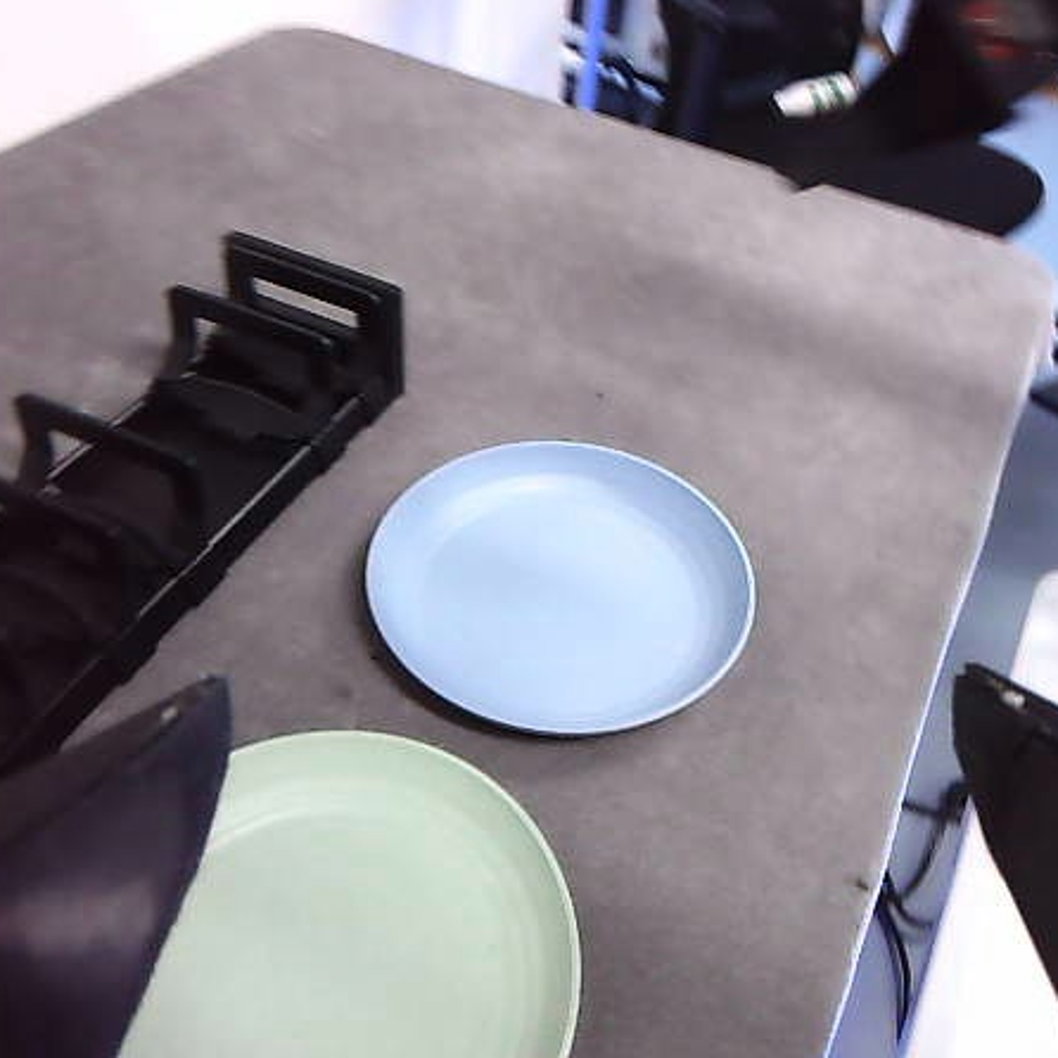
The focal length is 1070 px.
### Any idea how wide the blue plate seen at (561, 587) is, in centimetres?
About 20.2 cm.

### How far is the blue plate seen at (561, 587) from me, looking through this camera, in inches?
About 22.6 in.

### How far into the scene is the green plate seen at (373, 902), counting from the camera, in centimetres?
About 43.8 cm.

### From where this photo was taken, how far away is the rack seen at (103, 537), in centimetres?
About 47.5 cm.

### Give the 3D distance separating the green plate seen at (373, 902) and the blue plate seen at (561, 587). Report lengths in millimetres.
About 193 mm.

